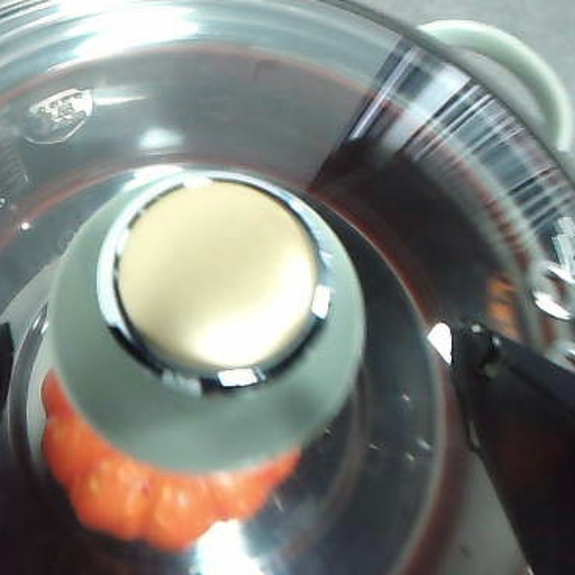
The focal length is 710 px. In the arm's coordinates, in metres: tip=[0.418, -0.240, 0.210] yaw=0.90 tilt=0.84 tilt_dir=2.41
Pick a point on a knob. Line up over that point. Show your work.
Knob: at (208, 322)
Spot straight below the gripper: (232, 350)
Gap right in the picture ≈ -0.004 m
Gap up in the picture ≈ 0.005 m
Picture right, in the arm's axes = (cos(yaw), sin(yaw)) = (cos(0.90), sin(0.90)) = (0.622, 0.783)
Picture up, in the arm's axes = (-sin(yaw), cos(yaw)) = (-0.783, 0.622)
Move = gap right * picture right + gap up * picture up = -0.004 * (0.622, 0.783) + 0.005 * (-0.783, 0.622) = (-0.006, 0.000) m
Goal = tip + move = (0.418, -0.240) + (-0.006, 0.000) = (0.412, -0.240) m
Length of the move = sqrt((-0.006)^2 + 0.000^2) = 0.006 m
Lined up already (within 0.02 m)? 0.006 < 0.02, so yes
